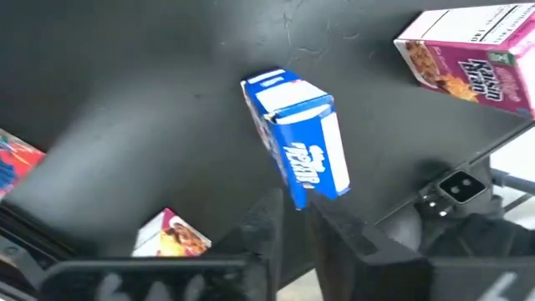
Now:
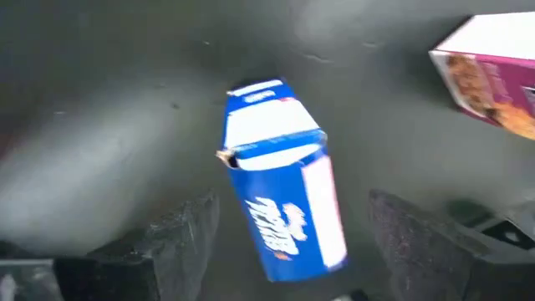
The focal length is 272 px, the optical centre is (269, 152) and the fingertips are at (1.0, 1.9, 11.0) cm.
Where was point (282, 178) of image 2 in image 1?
[308, 127]
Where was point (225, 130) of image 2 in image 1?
[260, 103]
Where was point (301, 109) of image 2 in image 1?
[309, 85]
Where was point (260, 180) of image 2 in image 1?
[294, 130]
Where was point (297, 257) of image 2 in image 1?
[318, 185]
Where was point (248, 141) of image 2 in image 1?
[283, 106]
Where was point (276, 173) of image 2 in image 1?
[304, 124]
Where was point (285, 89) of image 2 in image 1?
[291, 74]
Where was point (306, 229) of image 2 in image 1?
[324, 162]
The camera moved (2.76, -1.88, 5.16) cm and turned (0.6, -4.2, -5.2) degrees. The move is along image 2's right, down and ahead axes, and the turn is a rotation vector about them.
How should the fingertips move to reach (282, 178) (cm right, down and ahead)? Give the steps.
Match in image 1: (308, 127)
Lens distortion: small
Corrected for the turn = (308, 127) rotated by (-0.6, 4.2, 5.2) degrees = (331, 134)
Disparity in x = 331 - 282 = 49 px
Pixels from centre = 331 - 269 = 62 px
Depth = (focal length * move right - pixels from centre * move ahead) / disparity = (272 * 2.76 - 62 * 5.16) / 49 = (750.72 - 319.92) / 49 = 430.8 / 49 = 8.8 cm
Right of the camera = (x - centre x) * depth / focal length = (282 - 269) * 8.8 / 272 = 0.4 cm
Down from the camera = (y - centre y) * depth / focal length = (178 - 152) * 8.8 / 272 = 0.8 cm
From the fingertips = (right, down, depth) - fingertips = (0.4, 0.8, 8.8) - (1.0, 1.9, 11.0) = (-0.6, -1.1, -2.2) cm
Would the fingertips close on that exact spot? maybe
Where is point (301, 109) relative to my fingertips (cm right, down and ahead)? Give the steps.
Match in image 1: (309, 85)
Lens distortion: small
Corrected for the turn = (309, 85) rotated by (-0.6, 4.2, 5.2) degrees = (335, 92)
Disparity in x = 335 - 301 = 34 px
Pixels from centre = 335 - 269 = 66 px
Depth = (focal length * move right - pixels from centre * move ahead) / disparity = (272 * 2.76 - 66 * 5.16) / 34 = (750.72 - 340.56) / 34 = 410.16 / 34 = 12.1 cm
Right of the camera = (x - centre x) * depth / focal length = (301 - 269) * 12.1 / 272 = 1.4 cm
Down from the camera = (y - centre y) * depth / focal length = (109 - 152) * 12.1 / 272 = -1.9 cm
From the fingertips = (right, down, depth) - fingertips = (1.4, -1.9, 12.1) - (1.0, 1.9, 11.0) = (0.4, -3.8, 1.1) cm
Would the fingertips close on that exact spot? no
